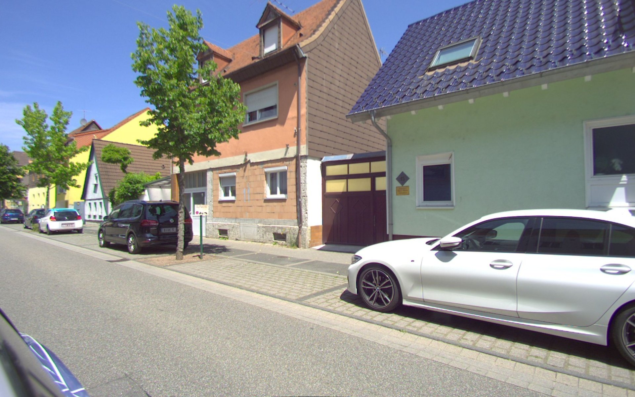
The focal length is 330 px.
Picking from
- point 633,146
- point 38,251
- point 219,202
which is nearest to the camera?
point 633,146

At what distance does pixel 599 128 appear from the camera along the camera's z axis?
22.3ft

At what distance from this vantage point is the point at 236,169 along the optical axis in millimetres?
14378

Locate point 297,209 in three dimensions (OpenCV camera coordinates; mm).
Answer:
(-548, 433, 12020)

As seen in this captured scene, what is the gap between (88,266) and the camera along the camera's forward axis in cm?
827

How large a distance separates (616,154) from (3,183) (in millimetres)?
46285

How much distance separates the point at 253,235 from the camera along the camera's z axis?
44.2ft

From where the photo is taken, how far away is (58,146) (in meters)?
22.2

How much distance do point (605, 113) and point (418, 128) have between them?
3897 millimetres

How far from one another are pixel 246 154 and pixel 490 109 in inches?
365

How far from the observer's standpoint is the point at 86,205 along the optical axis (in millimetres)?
28339

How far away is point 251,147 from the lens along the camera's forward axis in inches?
540

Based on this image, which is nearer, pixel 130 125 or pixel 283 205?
pixel 283 205

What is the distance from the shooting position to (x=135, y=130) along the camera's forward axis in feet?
116

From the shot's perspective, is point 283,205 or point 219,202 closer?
point 283,205

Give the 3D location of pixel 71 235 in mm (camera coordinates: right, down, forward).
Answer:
(-13020, 2013, 17796)

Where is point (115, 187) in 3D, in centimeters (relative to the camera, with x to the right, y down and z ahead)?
(-1377, -67, 2300)

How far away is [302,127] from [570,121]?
302 inches

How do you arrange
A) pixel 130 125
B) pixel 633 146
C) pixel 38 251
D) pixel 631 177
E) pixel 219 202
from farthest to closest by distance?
pixel 130 125 > pixel 219 202 > pixel 38 251 > pixel 633 146 > pixel 631 177

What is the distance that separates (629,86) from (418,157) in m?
4.37

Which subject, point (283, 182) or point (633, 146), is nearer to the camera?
point (633, 146)

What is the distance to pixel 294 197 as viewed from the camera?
39.9ft

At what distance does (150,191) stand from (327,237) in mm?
13448
